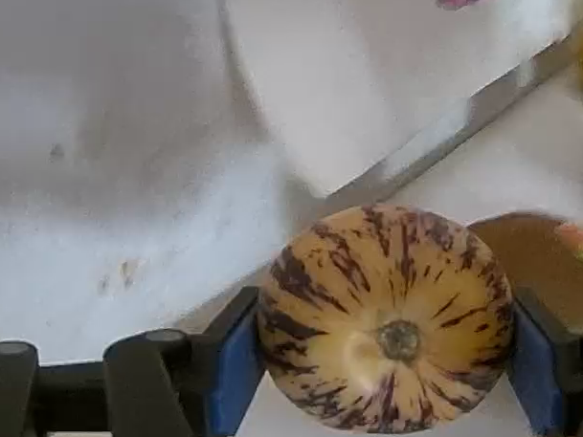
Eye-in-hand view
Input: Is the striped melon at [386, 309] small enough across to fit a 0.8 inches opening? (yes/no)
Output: no
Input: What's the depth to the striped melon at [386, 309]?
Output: ~4.9 inches
